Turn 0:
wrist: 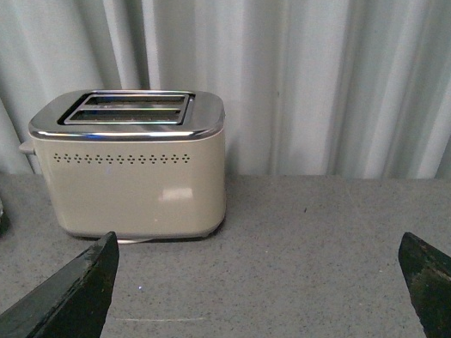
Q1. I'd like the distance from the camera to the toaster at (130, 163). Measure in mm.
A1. 419 millimeters

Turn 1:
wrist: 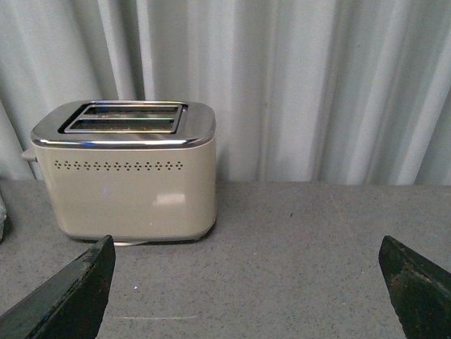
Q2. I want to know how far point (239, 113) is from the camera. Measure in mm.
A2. 593 millimeters

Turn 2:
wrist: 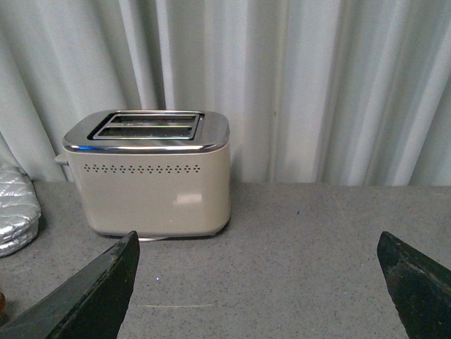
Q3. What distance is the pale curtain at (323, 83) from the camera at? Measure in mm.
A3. 537 millimeters

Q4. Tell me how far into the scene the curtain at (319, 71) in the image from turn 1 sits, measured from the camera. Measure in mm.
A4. 544 millimeters

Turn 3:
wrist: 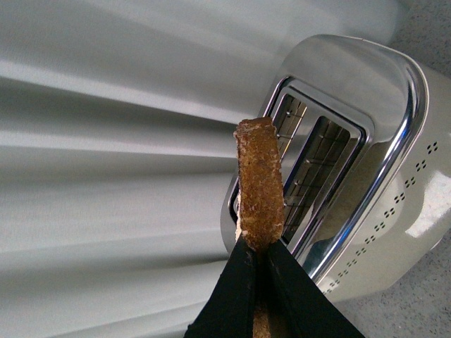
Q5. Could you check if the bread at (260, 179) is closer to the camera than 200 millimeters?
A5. Yes

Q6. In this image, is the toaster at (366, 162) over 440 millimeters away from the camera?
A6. No

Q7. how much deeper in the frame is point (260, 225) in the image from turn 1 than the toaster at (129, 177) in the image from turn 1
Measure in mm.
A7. 122 millimeters

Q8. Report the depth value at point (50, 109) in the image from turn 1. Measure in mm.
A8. 581 millimeters

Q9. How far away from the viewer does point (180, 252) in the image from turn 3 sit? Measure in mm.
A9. 487 millimeters

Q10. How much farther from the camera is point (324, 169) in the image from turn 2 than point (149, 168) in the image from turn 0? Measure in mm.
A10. 245 millimeters

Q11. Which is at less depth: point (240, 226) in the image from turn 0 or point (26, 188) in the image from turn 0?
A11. Point (240, 226) in the image from turn 0

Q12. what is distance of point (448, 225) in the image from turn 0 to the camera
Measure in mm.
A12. 534 millimeters

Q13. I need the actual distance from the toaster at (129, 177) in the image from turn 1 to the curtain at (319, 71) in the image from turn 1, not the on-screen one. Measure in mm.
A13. 355 millimeters

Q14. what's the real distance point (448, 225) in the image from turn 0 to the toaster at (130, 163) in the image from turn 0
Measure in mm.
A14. 489 millimeters

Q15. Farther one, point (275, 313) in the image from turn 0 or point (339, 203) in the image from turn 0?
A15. Point (339, 203) in the image from turn 0

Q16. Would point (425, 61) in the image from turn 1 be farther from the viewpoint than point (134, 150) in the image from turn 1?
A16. Yes

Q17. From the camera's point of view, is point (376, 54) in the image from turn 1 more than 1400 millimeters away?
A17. No

